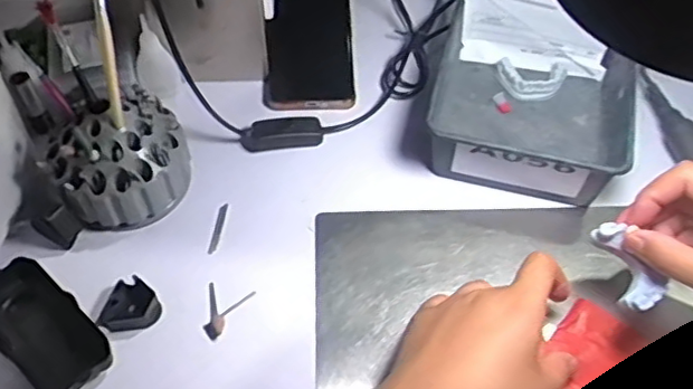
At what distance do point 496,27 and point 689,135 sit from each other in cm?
19.1

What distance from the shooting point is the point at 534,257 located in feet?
1.47

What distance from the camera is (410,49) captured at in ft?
2.12

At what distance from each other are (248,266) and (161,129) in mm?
122

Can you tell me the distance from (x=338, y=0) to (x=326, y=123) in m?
0.16

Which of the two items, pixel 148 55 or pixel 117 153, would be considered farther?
pixel 148 55

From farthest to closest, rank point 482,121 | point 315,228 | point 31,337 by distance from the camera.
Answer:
point 482,121 > point 315,228 > point 31,337

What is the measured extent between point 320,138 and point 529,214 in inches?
7.26

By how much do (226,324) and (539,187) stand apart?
0.871 feet

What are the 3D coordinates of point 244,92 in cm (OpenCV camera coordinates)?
(-9.3, -9.3, 61.7)

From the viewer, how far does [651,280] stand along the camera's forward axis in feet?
1.45

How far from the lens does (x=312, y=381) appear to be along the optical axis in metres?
0.46

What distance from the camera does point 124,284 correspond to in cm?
49.6

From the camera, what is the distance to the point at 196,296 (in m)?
0.50

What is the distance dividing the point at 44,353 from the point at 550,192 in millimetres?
392

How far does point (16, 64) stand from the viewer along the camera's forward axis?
0.55 metres

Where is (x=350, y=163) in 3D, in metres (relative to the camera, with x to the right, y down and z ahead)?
(0.003, -0.027, 0.590)

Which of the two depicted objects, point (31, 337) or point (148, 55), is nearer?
point (31, 337)

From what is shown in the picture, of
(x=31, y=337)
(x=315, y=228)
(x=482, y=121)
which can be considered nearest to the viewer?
(x=31, y=337)

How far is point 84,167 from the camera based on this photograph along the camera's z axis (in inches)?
19.23

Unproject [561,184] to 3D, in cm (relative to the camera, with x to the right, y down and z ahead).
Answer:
(16.8, -0.7, 53.1)

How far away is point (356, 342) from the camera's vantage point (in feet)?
1.58
